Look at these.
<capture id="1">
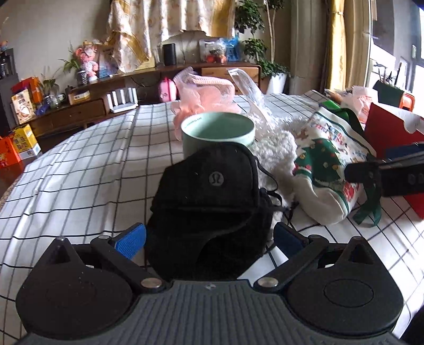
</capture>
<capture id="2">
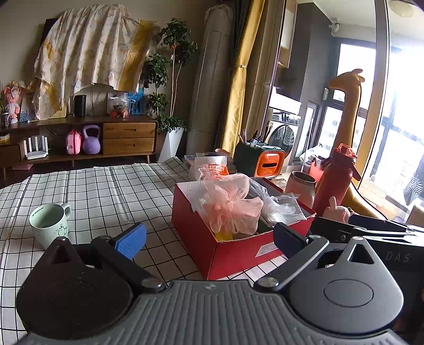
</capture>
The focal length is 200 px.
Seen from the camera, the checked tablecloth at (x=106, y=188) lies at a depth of 21.5 in.
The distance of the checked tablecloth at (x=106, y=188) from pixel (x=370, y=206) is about 49.6 in.
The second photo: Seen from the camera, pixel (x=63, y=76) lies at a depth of 47.7 in.
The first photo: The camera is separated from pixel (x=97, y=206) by 8.7 in.
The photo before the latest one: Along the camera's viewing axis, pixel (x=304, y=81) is 59.9 in out.
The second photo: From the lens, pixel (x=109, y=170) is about 26.0 in away.
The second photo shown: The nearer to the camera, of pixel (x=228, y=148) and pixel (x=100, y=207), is pixel (x=100, y=207).
